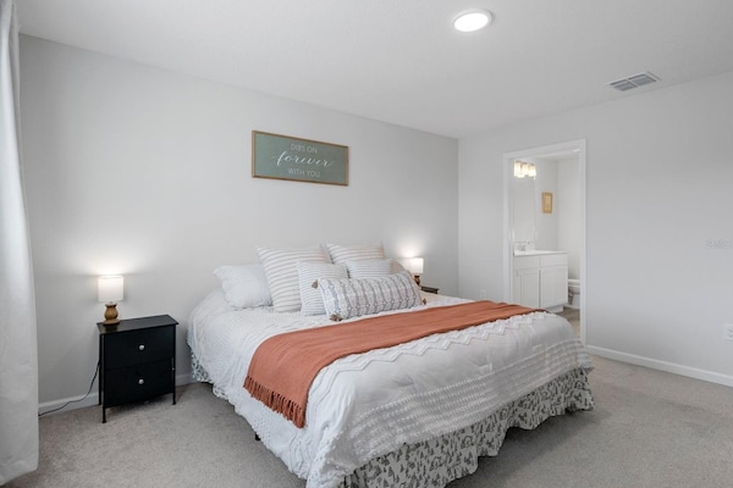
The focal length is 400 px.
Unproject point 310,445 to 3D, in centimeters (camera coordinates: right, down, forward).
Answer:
(-22, 80, 160)

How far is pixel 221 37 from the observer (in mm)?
2513

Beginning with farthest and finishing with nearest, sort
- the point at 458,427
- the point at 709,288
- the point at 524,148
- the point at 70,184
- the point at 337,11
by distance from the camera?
the point at 524,148, the point at 709,288, the point at 70,184, the point at 337,11, the point at 458,427

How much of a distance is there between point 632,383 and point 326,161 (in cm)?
316

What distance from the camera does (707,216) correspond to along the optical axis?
3.26 meters

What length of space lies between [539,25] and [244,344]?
8.18 ft

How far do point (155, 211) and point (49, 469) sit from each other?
65.8 inches

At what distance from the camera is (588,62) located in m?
2.91

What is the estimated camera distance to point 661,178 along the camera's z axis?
3488 mm

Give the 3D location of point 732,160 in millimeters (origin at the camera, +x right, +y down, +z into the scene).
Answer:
(2788, -638, 3140)

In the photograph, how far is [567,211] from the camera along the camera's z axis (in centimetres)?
666

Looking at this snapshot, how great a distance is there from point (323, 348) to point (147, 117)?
224cm

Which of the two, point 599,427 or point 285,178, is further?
point 285,178

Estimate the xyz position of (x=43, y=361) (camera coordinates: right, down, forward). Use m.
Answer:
(-2.08, 0.76, 2.57)

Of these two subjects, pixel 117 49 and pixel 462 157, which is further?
pixel 462 157

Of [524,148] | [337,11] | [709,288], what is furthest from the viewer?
[524,148]

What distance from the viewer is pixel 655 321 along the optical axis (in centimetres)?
355

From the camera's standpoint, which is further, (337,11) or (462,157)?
(462,157)

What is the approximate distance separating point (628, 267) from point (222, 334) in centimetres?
349

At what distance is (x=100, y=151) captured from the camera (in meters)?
2.75

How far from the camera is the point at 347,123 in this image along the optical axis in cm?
405

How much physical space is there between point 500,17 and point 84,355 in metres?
3.38

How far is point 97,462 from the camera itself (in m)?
2.04
